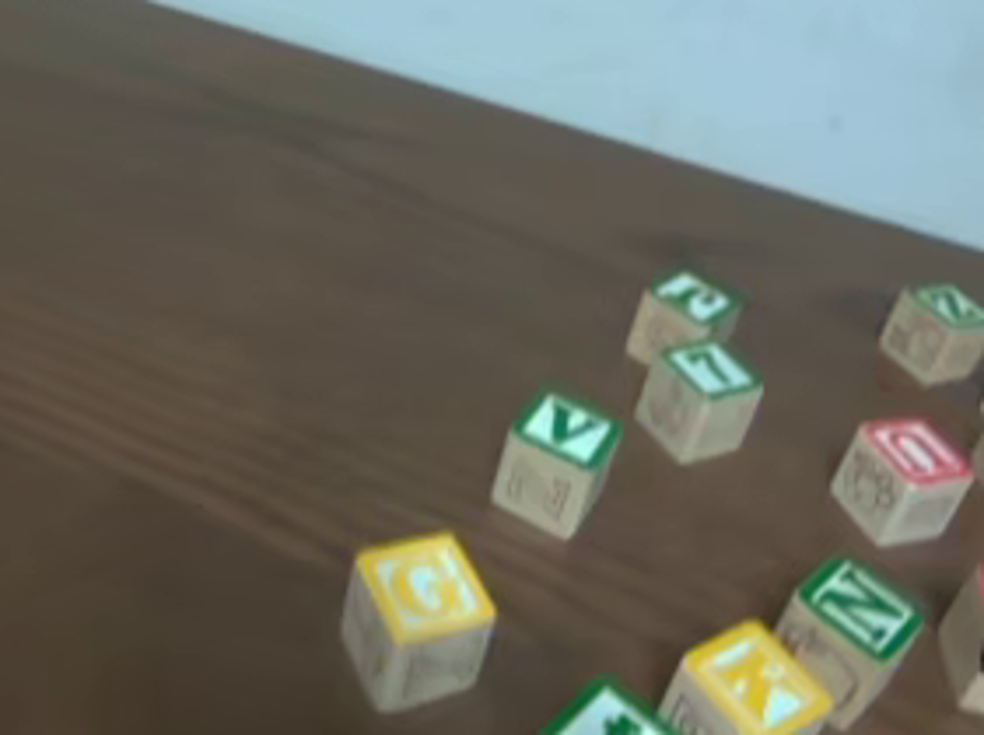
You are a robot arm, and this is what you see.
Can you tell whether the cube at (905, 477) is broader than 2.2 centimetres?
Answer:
Yes.
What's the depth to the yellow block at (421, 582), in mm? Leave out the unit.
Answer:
303
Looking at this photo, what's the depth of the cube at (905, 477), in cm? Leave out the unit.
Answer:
37.7
